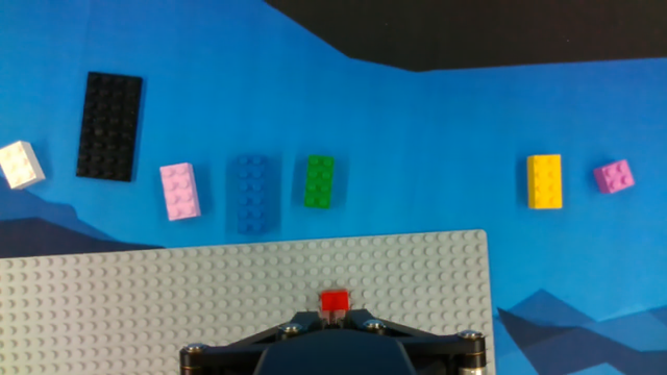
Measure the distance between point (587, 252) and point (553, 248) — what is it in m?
0.021

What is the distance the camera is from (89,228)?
287 millimetres

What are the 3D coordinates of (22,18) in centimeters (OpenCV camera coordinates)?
(-19.3, -10.8, 28.7)

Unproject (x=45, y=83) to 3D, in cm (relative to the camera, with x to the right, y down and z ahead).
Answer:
(-17.8, -6.7, 28.7)

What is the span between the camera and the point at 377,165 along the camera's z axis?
0.955ft

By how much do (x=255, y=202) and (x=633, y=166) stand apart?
0.773ft

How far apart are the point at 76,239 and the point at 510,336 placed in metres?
0.272

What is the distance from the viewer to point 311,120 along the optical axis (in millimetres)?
291

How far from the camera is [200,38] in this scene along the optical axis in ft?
0.950

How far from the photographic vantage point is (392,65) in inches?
11.50

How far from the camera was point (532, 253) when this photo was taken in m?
0.293

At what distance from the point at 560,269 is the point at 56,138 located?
31.9 cm

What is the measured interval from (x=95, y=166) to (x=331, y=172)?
142 millimetres

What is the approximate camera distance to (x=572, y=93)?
295 mm

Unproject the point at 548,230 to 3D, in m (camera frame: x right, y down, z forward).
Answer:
(0.131, 0.023, 0.293)

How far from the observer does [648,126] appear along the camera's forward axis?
29.6 centimetres

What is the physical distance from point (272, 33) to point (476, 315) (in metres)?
0.213

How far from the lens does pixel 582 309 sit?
293 mm
